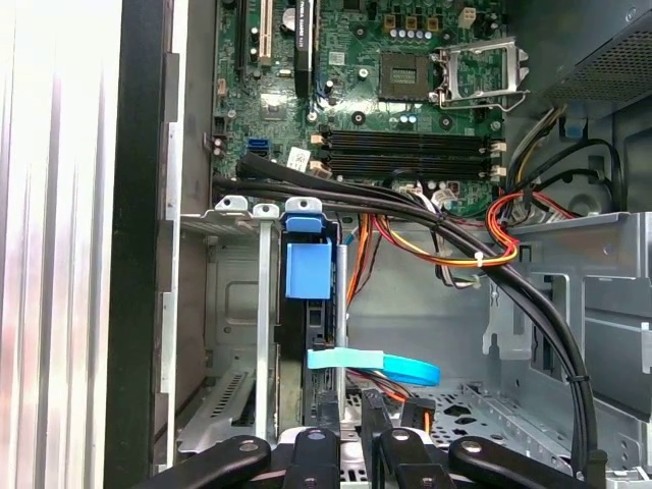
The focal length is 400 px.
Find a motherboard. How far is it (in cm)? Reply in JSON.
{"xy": [327, 82], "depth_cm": 32.7}
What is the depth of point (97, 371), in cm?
33.6
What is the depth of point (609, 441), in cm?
21.7
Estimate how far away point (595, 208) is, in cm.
35.2
